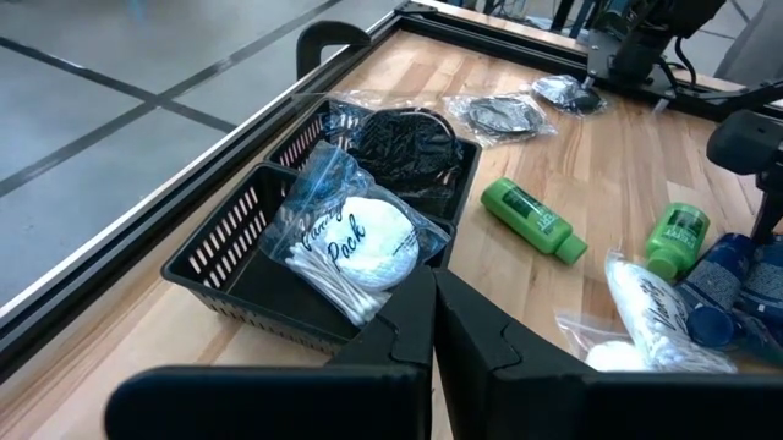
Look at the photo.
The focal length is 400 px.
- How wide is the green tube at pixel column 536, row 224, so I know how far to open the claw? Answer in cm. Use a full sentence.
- The real width of the green tube at pixel column 536, row 224 is roughly 3.4cm.
